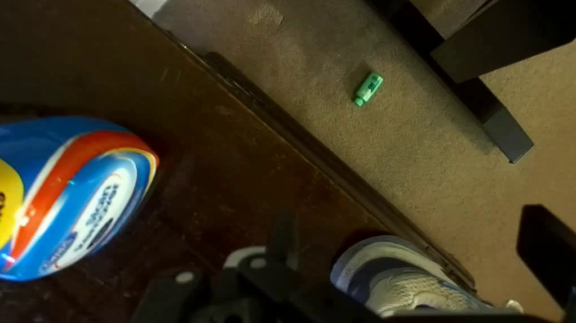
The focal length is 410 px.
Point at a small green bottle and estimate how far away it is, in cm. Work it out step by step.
Pixel: (368, 89)
Opposite edges: (355, 104), (379, 75)
Apparent span = √((379 - 355)² + (104 - 75)²) = 38 px
True span ≈ 10.3 cm
Depth = focal length · true span / apparent span = 410 · 10.3 / 38 = 111.1 cm
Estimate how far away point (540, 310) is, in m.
1.242
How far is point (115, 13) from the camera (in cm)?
35.6
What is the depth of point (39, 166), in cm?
23.7
